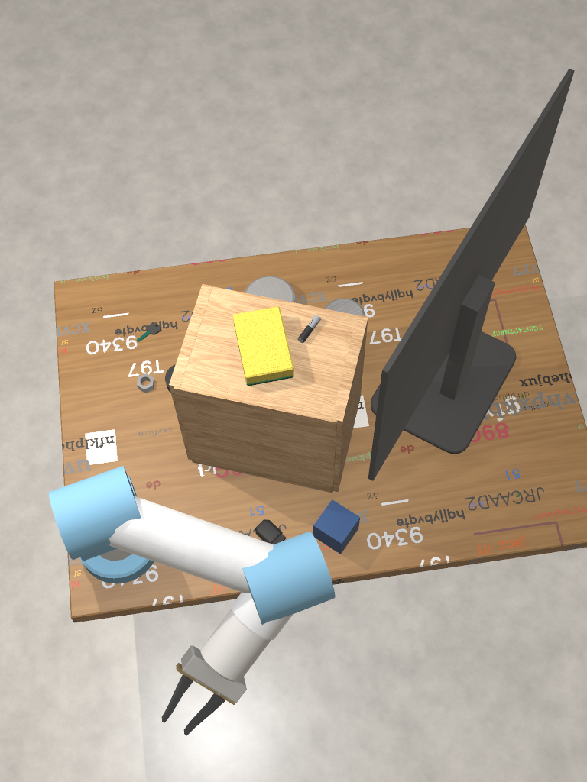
In this image, the depth of the sponge at (x=263, y=346) is roughly 1.42 m.
From the camera's viewpoint, the farther of point (x=47, y=508) and the block at (x=336, y=526) is point (x=47, y=508).
From the look of it, the battery at (x=309, y=328) is 1.45 m from the camera.
The plug at (x=269, y=532) has a depth from the camera of 1.58 m.
Point (x=62, y=214) lies at roughly 2.61 m from the camera.
The range from the camera to point (x=92, y=127) is 2.74 m.
Relative to the camera, point (x=358, y=146) sits at a depth of 2.69 m.
Seen from the camera, point (x=555, y=116) lies at a depth of 1.43 m.
